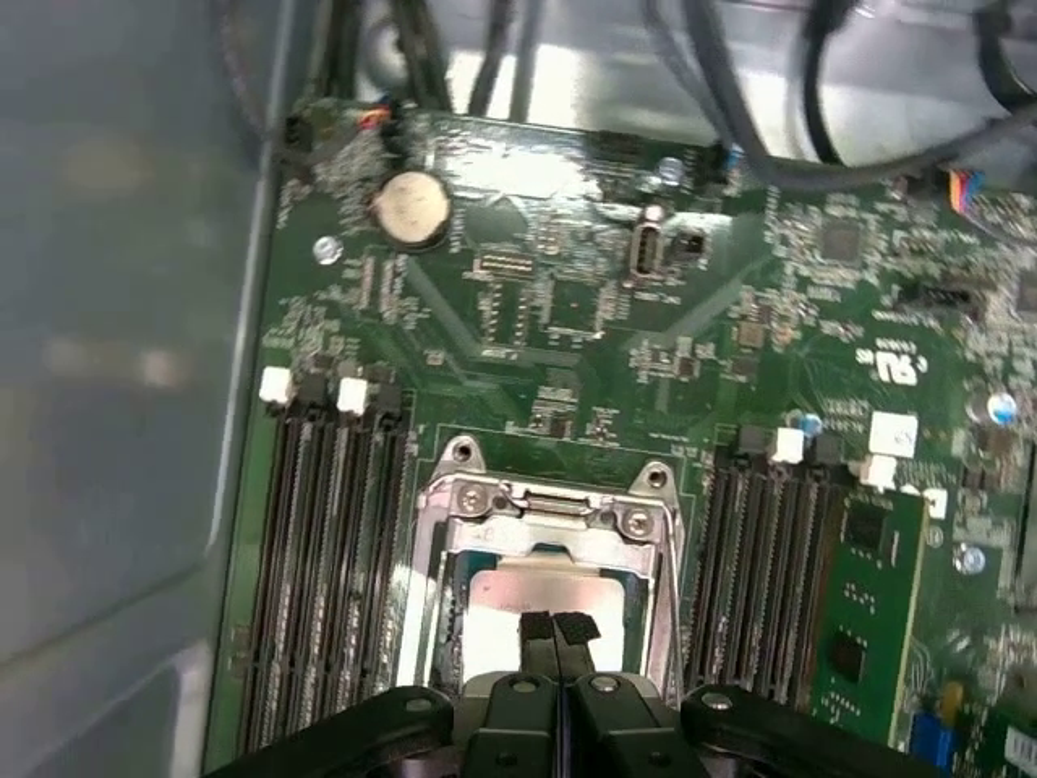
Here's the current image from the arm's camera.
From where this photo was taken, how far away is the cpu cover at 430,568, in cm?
18.2
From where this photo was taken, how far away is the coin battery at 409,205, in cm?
17.9
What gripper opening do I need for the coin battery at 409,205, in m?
0.020
